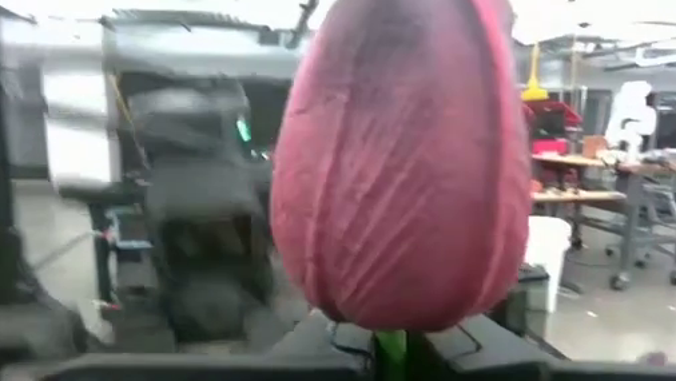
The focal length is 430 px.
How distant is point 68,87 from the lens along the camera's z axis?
4.573 metres

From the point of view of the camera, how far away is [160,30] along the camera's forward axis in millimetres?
4512

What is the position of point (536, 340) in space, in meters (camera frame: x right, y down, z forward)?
(1.122, 0.846, 2.425)

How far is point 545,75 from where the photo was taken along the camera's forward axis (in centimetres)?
501.1

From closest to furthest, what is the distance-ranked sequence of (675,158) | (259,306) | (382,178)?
(382,178)
(259,306)
(675,158)

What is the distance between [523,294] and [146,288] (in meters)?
2.140

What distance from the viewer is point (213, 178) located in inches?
9.50

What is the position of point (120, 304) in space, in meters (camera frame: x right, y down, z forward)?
(-1.304, 0.682, 2.582)

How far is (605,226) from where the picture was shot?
356.7 centimetres

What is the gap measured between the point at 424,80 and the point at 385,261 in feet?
0.091

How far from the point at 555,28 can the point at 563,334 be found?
11.981 ft

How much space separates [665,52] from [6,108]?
20.076 feet

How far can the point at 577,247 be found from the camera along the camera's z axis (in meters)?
4.253

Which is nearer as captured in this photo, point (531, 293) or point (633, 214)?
point (531, 293)

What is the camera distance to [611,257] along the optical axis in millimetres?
3993

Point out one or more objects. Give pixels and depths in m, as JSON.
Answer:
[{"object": "maroon tulip", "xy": [402, 147], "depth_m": 0.065}]

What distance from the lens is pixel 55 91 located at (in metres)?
4.581

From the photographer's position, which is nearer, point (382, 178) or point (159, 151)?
point (382, 178)
